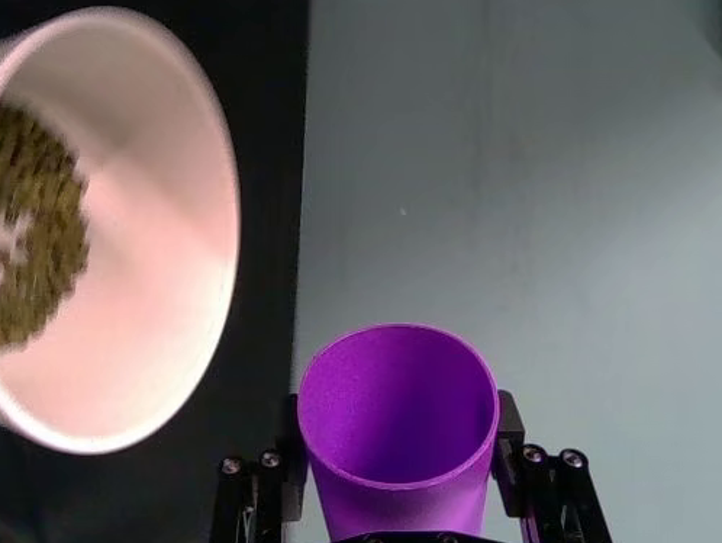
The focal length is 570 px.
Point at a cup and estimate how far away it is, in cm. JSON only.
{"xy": [105, 76], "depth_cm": 19.8}
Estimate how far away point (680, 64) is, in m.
0.737
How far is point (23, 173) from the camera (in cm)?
21.0
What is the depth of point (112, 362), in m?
0.212
